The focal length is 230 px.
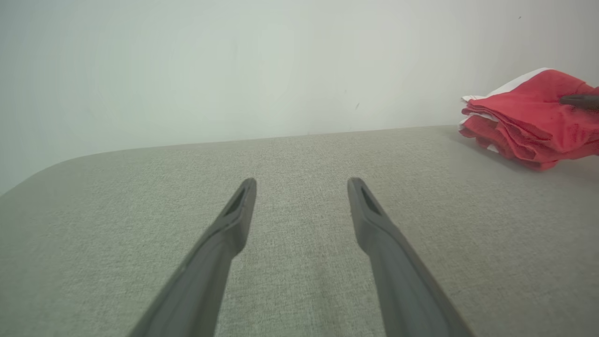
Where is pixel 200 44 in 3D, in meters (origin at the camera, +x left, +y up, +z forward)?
(0.202, 0.267, 0.443)

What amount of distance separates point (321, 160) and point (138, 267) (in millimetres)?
221

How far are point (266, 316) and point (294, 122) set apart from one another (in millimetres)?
470

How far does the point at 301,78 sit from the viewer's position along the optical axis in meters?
0.51

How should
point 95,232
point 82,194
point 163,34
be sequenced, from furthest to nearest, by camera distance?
point 163,34, point 82,194, point 95,232

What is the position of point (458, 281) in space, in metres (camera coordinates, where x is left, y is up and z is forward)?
(-0.117, -0.077, 0.163)

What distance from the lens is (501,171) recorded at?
280 mm

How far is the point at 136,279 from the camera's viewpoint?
0.16 m

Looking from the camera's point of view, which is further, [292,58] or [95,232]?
[292,58]

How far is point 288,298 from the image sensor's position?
15.4cm

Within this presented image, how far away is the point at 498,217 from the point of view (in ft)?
0.69

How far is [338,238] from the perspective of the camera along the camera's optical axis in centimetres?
19.2

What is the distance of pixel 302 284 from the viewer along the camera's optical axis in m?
0.16

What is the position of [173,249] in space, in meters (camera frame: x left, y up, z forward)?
(0.106, -0.059, 0.184)

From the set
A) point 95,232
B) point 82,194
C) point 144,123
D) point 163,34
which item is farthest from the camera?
point 144,123

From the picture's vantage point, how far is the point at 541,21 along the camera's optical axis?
0.50m

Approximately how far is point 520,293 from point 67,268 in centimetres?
34.9

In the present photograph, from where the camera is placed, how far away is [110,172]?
0.29 meters

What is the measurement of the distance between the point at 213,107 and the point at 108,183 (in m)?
0.29

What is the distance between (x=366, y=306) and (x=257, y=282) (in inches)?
3.04

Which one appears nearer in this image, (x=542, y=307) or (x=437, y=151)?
(x=542, y=307)

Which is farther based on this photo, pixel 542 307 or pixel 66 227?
pixel 66 227

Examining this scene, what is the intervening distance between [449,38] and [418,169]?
429mm
